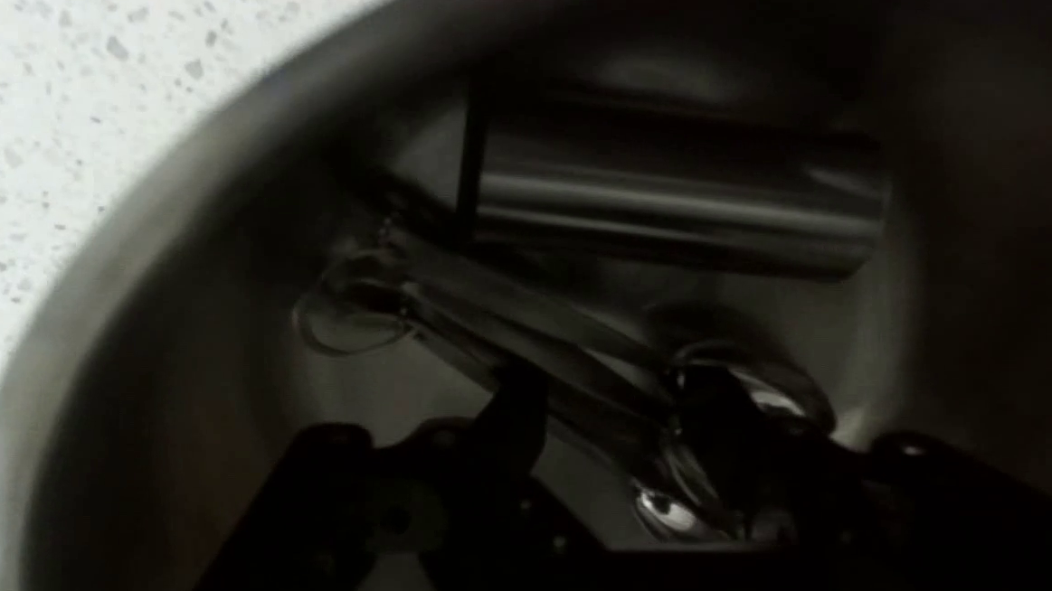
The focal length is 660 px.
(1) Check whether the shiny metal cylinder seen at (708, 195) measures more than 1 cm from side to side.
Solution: yes
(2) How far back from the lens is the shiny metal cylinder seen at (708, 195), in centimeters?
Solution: 13.1 cm
